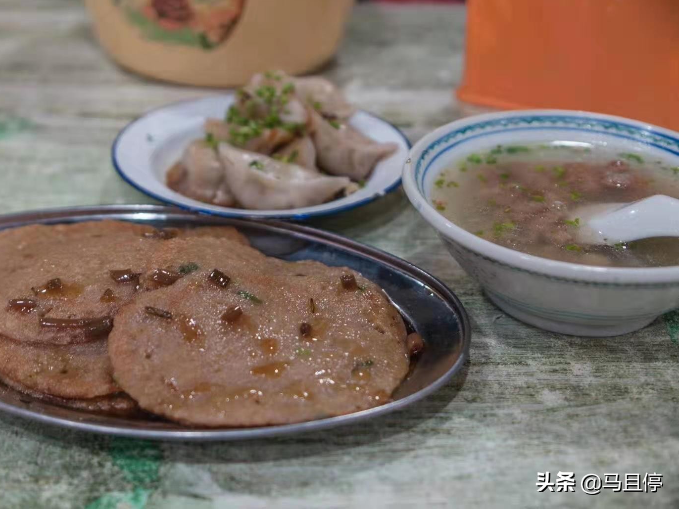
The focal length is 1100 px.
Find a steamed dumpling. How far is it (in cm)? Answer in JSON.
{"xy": [274, 181], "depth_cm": 57.4}
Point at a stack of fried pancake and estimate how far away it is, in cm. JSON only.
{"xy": [177, 323], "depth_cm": 44.5}
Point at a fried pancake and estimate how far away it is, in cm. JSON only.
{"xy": [55, 278], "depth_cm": 47.4}
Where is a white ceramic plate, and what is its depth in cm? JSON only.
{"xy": [186, 126], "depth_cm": 66.9}
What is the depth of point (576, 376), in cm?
46.8
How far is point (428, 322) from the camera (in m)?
0.471
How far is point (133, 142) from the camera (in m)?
0.635
